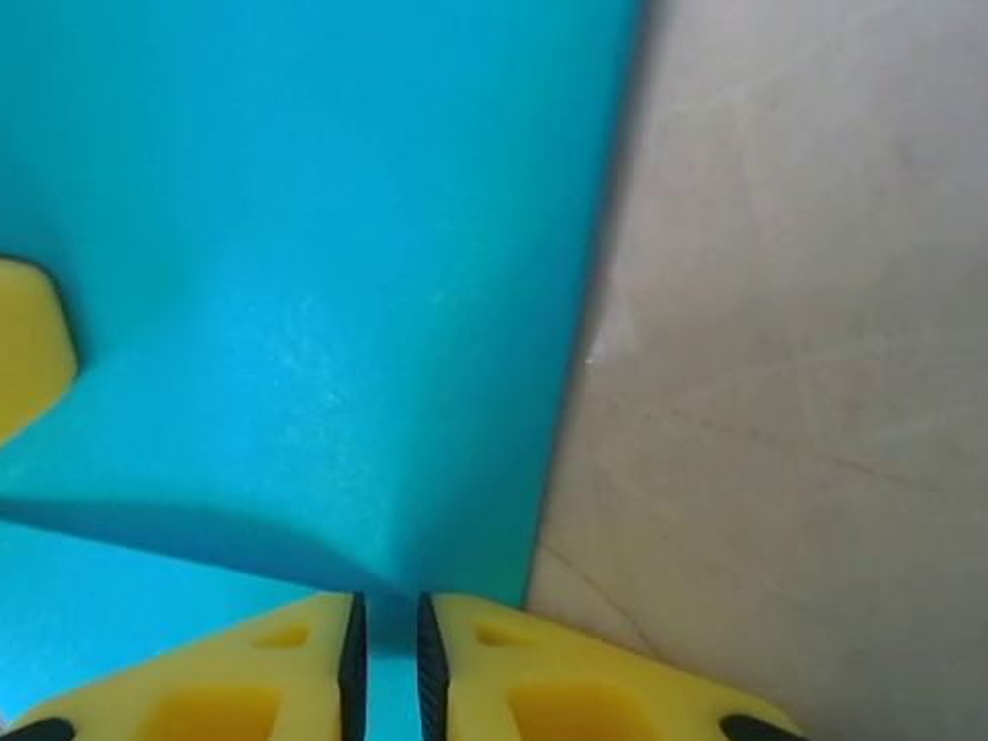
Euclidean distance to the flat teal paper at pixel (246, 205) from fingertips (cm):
5.1
